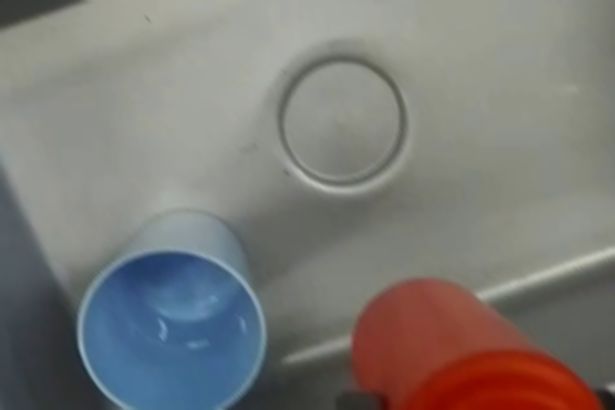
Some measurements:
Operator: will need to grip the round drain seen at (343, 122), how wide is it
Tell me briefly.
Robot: My estimate is 38 millimeters.
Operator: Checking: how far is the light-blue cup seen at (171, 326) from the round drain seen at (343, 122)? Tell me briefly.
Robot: Best guess: 82 millimeters.
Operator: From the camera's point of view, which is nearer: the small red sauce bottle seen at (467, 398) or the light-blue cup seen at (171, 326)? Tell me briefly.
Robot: The small red sauce bottle, it seems.
